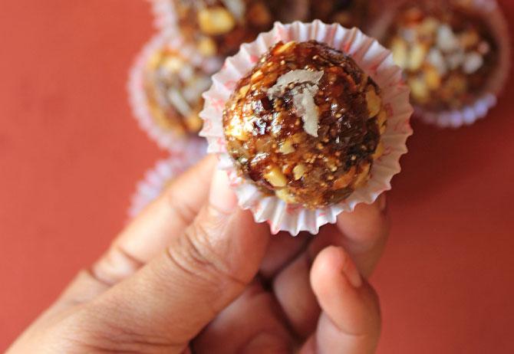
i need the depth for the surface at x=272, y=0
Use a full sentence. -> Along the camera's viewing axis, the surface at x=272, y=0 is 23.4 centimeters out.
How far away does the white paper cupcake liner at x=389, y=139 sit from the point where this was shot? Use a full sentence. -> The white paper cupcake liner at x=389, y=139 has a depth from the camera of 18.7 centimeters.
Measure the straight-line distance from the surface at x=263, y=208 to the white paper cupcake liner at x=389, y=139. Use a full sentence. -> Measured in 3D, the distance from the surface at x=263, y=208 to the white paper cupcake liner at x=389, y=139 is 3.3 centimeters.
Tell me how far into the scene the surface at x=149, y=245 sits, measured from the camera. Use a full sentence. -> The camera sees the surface at x=149, y=245 at a depth of 22.1 centimeters.
How far is the surface at x=263, y=208 from me, looking through this camera? Use a full sentence. -> The camera is separated from the surface at x=263, y=208 by 18.3 centimeters.
How much distance separates the camera from the surface at x=288, y=190? Use a full sentence. -> In this image, the depth of the surface at x=288, y=190 is roughly 17.6 centimeters.
Measure how far the surface at x=272, y=0 and the surface at x=149, y=245 are from each other. Reply in plain English. -> Straight-line distance, the surface at x=272, y=0 to the surface at x=149, y=245: 7.7 centimeters.
